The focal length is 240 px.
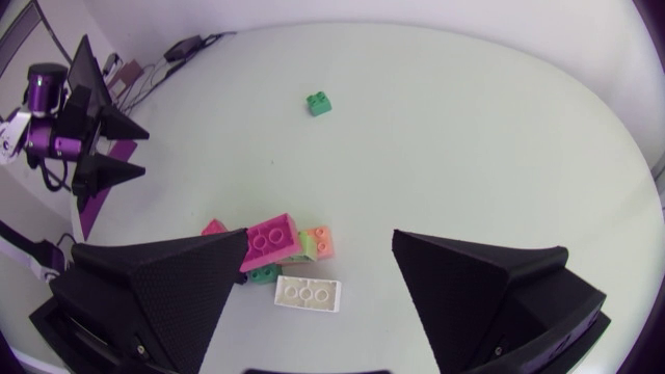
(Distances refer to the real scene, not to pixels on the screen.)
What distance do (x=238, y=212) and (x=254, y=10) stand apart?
0.729 meters

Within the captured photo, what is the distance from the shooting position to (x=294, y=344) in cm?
20.0

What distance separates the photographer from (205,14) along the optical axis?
2.422 feet

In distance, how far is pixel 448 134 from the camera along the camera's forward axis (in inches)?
11.34

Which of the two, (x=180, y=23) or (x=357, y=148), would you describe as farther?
(x=180, y=23)

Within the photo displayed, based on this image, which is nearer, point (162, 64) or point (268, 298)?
point (268, 298)

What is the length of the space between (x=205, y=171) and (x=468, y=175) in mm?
399

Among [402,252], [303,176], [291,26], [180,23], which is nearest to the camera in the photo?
[402,252]

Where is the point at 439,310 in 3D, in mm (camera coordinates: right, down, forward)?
(41, 48, 67)

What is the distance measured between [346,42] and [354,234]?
44.2 centimetres

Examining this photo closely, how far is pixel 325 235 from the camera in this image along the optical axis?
239 mm

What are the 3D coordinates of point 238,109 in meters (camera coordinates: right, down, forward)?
(-0.171, -0.132, 0.443)

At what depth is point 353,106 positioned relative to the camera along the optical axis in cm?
36.0

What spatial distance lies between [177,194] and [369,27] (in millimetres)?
577

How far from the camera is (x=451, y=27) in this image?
0.429 metres

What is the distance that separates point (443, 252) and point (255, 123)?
389 mm

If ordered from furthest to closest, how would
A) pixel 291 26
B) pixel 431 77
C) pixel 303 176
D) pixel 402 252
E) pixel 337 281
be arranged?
pixel 291 26 > pixel 431 77 > pixel 303 176 > pixel 337 281 > pixel 402 252

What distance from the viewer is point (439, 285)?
7.0cm

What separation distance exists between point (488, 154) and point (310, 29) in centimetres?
57.0

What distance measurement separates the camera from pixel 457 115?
0.300 m

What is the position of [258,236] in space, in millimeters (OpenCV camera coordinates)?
(-57, 54, 197)

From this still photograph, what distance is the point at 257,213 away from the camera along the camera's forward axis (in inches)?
11.82
